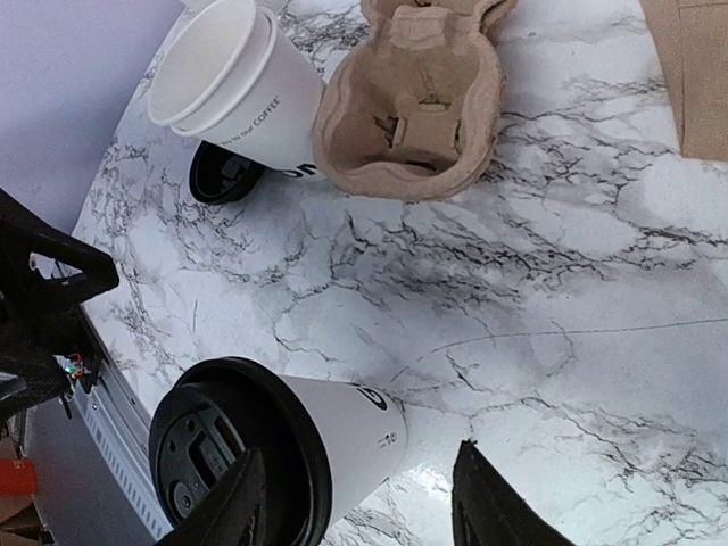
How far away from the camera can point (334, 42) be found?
309 millimetres

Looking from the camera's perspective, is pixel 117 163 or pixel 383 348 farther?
pixel 117 163

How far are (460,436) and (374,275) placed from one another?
108 mm

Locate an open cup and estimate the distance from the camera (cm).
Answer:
(233, 74), 16.4 cm

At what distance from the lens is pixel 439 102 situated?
227 mm

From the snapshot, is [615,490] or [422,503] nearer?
[615,490]

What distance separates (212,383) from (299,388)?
0.033m

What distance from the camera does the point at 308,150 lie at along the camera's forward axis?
0.779ft

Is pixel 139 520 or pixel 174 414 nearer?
pixel 174 414

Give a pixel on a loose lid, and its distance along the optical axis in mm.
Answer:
(213, 173), 335 mm

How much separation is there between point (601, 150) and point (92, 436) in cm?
60.1

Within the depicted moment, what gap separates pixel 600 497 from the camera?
150mm

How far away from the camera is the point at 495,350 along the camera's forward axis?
196 millimetres

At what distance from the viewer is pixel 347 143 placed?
0.224 meters

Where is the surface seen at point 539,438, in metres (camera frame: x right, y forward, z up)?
(0.095, 0.174, -0.087)

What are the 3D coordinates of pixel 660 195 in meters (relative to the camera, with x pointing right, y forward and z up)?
(0.164, 0.164, 0.040)

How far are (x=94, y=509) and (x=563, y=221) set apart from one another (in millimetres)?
616

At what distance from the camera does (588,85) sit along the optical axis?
0.634ft

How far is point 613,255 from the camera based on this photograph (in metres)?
0.173
